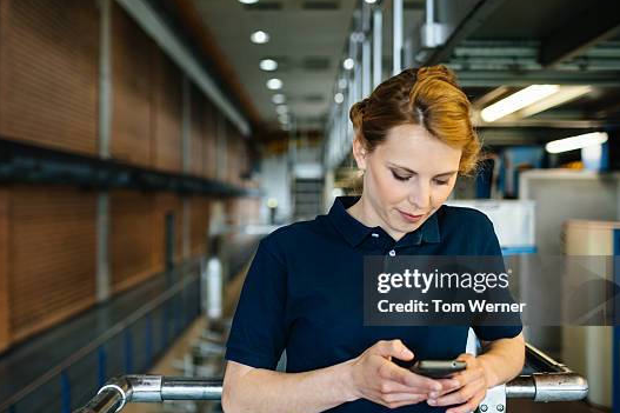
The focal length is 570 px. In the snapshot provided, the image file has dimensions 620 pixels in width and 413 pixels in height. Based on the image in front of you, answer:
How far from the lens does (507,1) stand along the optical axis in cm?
202

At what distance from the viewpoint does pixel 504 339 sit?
48.8 inches

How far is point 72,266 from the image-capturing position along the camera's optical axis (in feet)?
29.2

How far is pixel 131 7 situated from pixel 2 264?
598 centimetres

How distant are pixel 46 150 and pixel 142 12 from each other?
5829mm

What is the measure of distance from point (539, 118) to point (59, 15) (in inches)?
302

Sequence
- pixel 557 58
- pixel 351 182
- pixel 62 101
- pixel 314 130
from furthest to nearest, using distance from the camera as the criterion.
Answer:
pixel 314 130 > pixel 62 101 > pixel 557 58 > pixel 351 182

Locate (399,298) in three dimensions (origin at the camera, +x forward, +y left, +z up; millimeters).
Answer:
(1190, -186, -191)

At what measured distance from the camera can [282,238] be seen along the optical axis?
48.9 inches

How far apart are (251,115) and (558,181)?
25.7 metres

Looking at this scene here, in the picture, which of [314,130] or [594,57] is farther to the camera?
[314,130]

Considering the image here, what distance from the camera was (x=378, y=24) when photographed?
3.90 meters

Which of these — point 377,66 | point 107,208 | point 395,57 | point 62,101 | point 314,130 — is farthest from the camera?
point 314,130

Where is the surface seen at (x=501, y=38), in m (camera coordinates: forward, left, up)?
(2.35, -0.78, 0.69)

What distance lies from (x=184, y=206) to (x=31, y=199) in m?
9.29

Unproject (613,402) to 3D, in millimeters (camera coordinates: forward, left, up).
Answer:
(1986, -1048, -679)

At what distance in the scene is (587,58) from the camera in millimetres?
2296

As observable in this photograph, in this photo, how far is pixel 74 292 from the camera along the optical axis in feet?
29.6

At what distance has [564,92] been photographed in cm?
234

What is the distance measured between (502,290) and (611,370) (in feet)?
3.84

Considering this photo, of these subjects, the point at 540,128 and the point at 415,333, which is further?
the point at 540,128

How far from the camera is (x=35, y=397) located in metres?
6.11
